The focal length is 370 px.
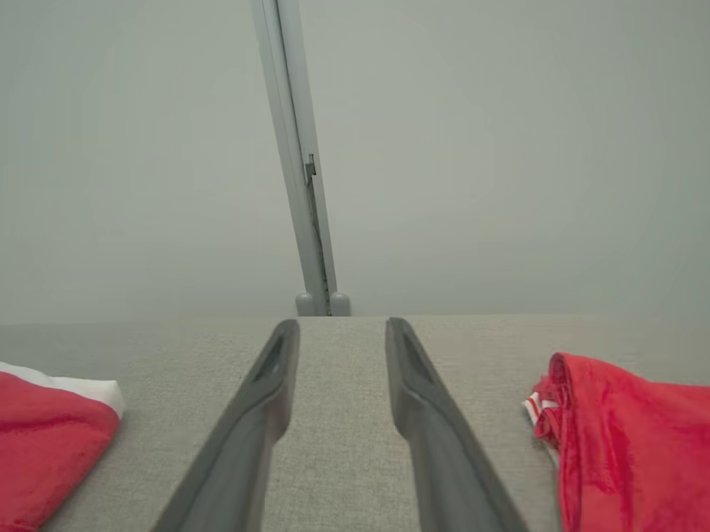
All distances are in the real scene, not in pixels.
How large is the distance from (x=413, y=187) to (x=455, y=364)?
0.403 m

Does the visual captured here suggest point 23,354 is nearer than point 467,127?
Yes

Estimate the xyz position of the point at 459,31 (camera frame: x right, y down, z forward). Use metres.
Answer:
(0.146, -0.333, 0.543)

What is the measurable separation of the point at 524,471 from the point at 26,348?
0.525 metres

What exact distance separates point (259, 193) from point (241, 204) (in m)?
0.044

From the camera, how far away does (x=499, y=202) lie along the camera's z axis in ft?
2.062

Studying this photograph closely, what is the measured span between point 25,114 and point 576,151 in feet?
3.235

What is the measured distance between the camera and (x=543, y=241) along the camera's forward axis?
645 millimetres

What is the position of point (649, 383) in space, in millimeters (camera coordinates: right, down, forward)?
(168, 67, 208)

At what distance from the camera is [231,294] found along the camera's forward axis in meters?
0.778

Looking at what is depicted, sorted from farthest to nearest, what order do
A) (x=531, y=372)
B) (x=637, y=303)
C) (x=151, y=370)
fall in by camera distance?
(x=637, y=303) → (x=151, y=370) → (x=531, y=372)

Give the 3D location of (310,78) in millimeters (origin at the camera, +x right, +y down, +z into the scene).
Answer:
(-74, -297, 593)

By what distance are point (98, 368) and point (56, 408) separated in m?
0.130

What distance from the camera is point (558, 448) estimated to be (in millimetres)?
205

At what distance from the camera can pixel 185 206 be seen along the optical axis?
70.8cm

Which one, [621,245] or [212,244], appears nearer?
[621,245]

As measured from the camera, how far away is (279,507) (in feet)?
0.606

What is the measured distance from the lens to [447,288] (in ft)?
2.310

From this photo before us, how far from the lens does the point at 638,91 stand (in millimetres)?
542

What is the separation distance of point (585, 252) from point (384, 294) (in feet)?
1.172

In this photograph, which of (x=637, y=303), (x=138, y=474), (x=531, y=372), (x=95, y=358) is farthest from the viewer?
(x=637, y=303)

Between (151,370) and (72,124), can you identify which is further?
(72,124)

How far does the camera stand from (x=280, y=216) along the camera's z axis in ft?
2.282
